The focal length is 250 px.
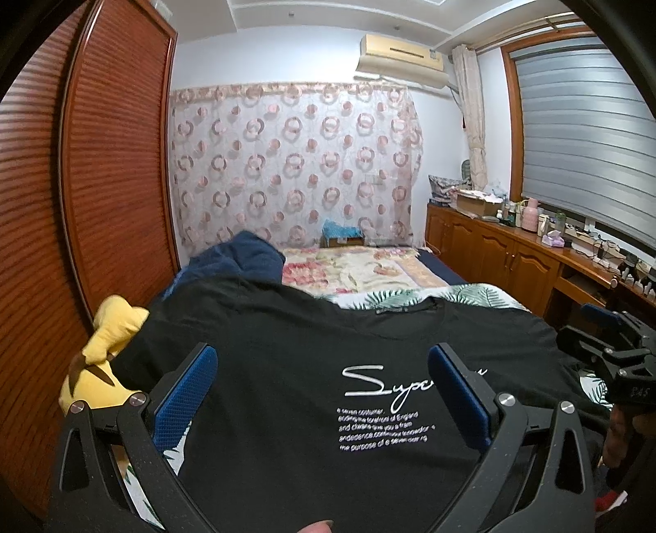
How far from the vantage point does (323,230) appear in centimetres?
207.9

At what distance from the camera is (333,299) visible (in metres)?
0.450

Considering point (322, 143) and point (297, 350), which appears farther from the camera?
point (322, 143)

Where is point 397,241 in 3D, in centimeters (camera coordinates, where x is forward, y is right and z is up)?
(219.6, 67.1, 32.6)

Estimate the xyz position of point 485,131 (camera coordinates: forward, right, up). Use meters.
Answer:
(1.592, 1.411, 1.270)

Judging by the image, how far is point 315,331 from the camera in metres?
0.338

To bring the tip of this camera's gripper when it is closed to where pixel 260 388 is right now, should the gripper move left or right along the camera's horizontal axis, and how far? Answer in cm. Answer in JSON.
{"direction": "left", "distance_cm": 6.3}

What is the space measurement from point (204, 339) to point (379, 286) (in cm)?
91.4

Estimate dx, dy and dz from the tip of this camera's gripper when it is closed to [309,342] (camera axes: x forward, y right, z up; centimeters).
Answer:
(18.5, -1.7, -4.8)

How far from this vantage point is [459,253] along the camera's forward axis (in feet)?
5.793

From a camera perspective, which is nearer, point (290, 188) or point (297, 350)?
point (297, 350)

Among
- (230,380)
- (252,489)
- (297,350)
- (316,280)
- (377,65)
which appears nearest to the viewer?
(252,489)

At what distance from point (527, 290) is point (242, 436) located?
5.107 ft

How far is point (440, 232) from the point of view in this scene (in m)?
2.011

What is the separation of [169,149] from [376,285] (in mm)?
1911

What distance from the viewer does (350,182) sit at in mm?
1974

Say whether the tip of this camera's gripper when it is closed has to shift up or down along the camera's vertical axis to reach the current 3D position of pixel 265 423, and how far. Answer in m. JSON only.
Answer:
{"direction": "down", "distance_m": 0.101}

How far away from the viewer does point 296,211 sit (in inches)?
79.12

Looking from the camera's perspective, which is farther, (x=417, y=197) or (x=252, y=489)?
(x=417, y=197)

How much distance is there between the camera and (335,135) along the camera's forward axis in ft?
5.908

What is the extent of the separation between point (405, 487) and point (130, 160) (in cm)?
110.6

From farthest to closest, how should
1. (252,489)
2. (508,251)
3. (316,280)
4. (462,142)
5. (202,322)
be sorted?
1. (462,142)
2. (508,251)
3. (316,280)
4. (202,322)
5. (252,489)

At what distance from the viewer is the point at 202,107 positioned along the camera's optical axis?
4.982 feet

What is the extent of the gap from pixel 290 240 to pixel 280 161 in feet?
2.151

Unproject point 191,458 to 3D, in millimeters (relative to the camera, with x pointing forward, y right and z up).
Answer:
(157, -114, -158)

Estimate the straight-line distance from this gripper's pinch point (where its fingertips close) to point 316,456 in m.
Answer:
0.126

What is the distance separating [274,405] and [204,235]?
2.034 m
